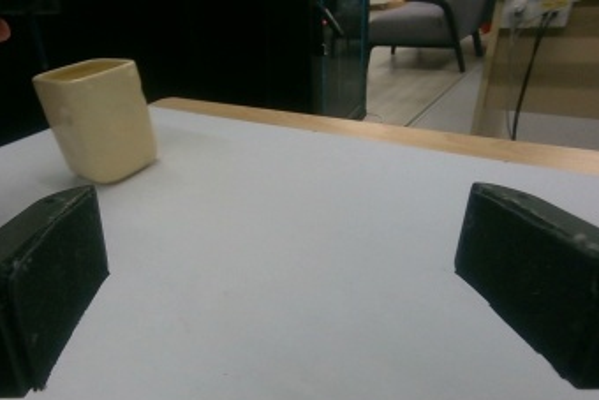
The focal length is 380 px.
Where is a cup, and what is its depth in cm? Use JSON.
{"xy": [88, 92], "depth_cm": 35.2}
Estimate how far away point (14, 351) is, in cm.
6.4
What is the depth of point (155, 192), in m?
0.381
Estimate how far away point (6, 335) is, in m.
0.062
